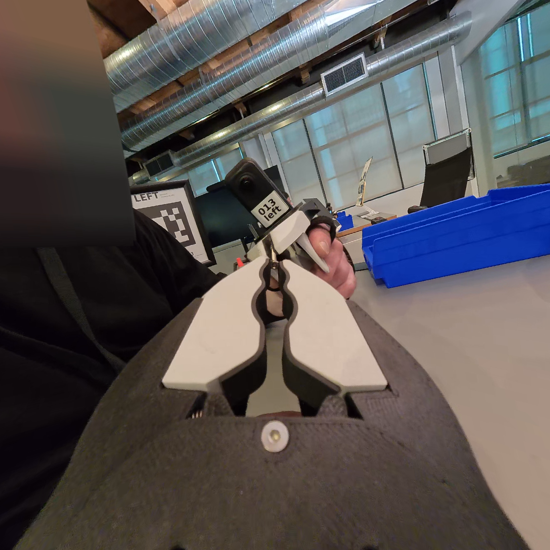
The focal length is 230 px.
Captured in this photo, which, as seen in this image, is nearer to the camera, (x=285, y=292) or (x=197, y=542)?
(x=197, y=542)

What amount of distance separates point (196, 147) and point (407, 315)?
5037 millimetres

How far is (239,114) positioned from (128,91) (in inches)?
91.34

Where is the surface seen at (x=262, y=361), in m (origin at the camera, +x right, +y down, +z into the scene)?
(-0.004, 0.028, 0.075)

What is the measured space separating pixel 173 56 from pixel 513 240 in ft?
10.55

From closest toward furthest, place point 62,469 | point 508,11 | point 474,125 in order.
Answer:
point 62,469
point 508,11
point 474,125

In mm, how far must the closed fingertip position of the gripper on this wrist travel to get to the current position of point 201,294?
326

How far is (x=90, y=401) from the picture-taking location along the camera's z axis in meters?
0.23

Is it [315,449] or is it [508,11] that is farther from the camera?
[508,11]

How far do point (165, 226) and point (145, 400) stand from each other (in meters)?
0.81

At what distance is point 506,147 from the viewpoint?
4049 millimetres

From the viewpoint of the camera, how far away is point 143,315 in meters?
0.31

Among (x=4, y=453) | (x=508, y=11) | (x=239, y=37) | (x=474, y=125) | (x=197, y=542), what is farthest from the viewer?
(x=474, y=125)

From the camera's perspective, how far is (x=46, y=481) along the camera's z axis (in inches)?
7.50

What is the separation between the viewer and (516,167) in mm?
3961

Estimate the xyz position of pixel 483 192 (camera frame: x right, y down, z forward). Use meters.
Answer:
(3.752, -1.485, 4.160)

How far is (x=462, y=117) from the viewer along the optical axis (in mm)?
3890

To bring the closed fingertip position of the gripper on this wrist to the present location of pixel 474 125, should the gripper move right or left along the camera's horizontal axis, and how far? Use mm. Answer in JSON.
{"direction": "right", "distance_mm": 3414}

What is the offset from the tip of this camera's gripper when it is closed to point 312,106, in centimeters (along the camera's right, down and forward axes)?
(68.5, -303.5, 402.1)

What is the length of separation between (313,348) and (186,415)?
40 mm

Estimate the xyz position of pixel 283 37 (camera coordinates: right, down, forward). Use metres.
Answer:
(0.092, -2.682, 2.611)

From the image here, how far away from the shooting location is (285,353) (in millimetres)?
74

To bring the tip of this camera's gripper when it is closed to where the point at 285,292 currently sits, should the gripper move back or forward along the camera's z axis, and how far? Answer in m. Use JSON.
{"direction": "back", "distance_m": 0.044}

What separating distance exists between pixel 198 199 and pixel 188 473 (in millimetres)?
4580

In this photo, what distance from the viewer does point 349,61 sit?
3588 millimetres

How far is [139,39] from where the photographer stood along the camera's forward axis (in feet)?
7.38

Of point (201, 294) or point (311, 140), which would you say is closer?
point (201, 294)
